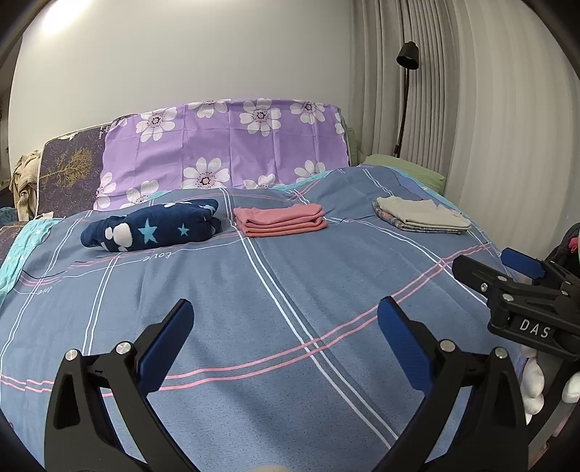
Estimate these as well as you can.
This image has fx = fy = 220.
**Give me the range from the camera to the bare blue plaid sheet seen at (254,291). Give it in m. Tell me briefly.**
It's about 0.331 meters away.

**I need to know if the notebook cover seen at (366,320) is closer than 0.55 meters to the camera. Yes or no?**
I can't find the notebook cover in this picture.

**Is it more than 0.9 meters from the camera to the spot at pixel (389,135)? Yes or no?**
Yes.

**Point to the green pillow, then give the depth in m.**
(407,167), 0.995 meters

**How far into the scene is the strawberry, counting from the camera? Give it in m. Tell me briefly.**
I'd need a view that shows the strawberry, and this one doesn't.

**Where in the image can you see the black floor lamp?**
(406,94)

